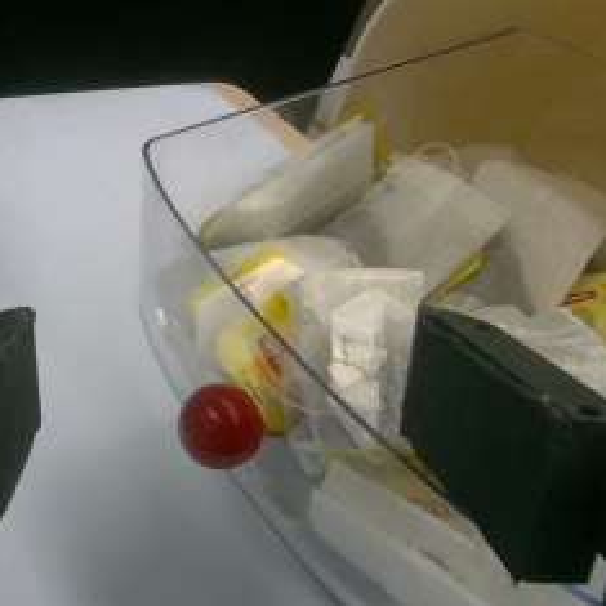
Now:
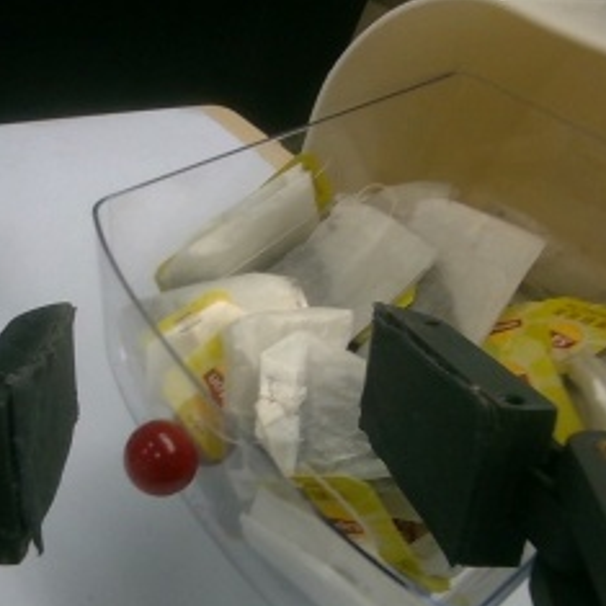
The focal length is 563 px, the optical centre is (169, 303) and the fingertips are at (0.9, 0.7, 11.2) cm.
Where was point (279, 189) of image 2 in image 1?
[337, 142]
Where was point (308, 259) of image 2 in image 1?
[362, 221]
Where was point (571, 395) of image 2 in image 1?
out of view
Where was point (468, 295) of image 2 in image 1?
[538, 263]
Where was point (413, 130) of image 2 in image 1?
[473, 86]
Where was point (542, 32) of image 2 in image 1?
out of view
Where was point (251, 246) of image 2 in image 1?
[302, 204]
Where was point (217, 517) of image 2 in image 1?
[274, 494]
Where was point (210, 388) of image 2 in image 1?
[266, 352]
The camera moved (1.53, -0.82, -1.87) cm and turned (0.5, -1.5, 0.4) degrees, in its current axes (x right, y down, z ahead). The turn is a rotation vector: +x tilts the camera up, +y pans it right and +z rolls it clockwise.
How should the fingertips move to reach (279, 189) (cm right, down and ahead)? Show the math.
Same point in image 1: (337, 142)
Lens distortion: small
Without the rotation = (337, 142) rotated by (-0.5, 1.5, -0.4) degrees = (352, 145)
Shift in x = 352 - 279 = 73 px
Pixels from centre = 352 - 169 = 183 px
Depth = (focal length * move right - pixels from centre * move ahead) / shift = (563 * 1.53 - 183 * (-1.87)) / 73 = (861.39 - (-342.21)) / 73 = 1203.6 / 73 = 16.5 cm
Right of the camera = (x - centre x) * depth / focal length = (279 - 169) * 16.5 / 563 = 3.2 cm
Down from the camera = (y - centre y) * depth / focal length = (189 - 303) * 16.5 / 563 = -3.3 cm
Offset = (right, down, depth) - fingertips = (3.2, -3.3, 16.5) - (0.9, 0.7, 11.2) = (2.3, -4.0, 5.3) cm
Would the fingertips close on that exact spot? no
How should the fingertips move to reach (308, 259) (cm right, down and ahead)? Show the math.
Same point in image 1: (362, 221)
Lens distortion: small
Without the rotation = (362, 221) rotated by (-0.5, 1.5, -0.4) degrees = (378, 224)
Shift in x = 378 - 308 = 70 px
Pixels from centre = 378 - 169 = 209 px
Depth = (focal length * move right - pixels from centre * move ahead) / shift = (563 * 1.53 - 209 * (-1.87)) / 70 = (861.39 - (-390.83)) / 70 = 1252.22 / 70 = 17.9 cm
Right of the camera = (x - centre x) * depth / focal length = (308 - 169) * 17.9 / 563 = 4.4 cm
Down from the camera = (y - centre y) * depth / focal length = (259 - 303) * 17.9 / 563 = -1.4 cm
Offset = (right, down, depth) - fingertips = (4.4, -1.4, 17.9) - (0.9, 0.7, 11.2) = (3.5, -2.1, 6.7) cm
Would the fingertips close on that exact spot? no
